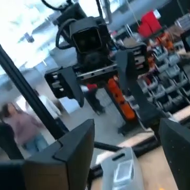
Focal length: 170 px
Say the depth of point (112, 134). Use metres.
3.02

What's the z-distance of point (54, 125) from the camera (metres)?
0.69

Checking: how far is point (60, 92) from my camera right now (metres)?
0.33

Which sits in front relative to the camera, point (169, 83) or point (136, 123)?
point (169, 83)

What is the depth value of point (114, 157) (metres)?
0.67

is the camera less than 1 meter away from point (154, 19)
no

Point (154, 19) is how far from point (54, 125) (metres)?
2.01

